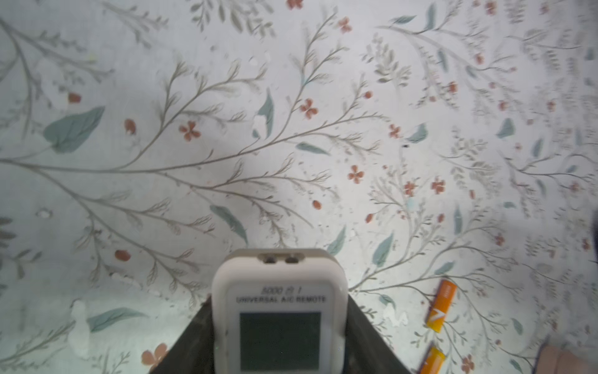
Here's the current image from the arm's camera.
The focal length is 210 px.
Q1. Could you check which is nearer to the camera, the point at (x=61, y=33) or the point at (x=438, y=332)?
A1. the point at (x=61, y=33)

Q2. ok so the point at (x=234, y=129) and the point at (x=264, y=292), which one is further away from the camera in this shot
A2. the point at (x=234, y=129)

Q3. What's the distance between the point at (x=234, y=129) and the point at (x=264, y=292)?
A3. 4.1 inches

Q4. How much distance separates the camera from the point at (x=325, y=82)?
A4. 6.5 inches

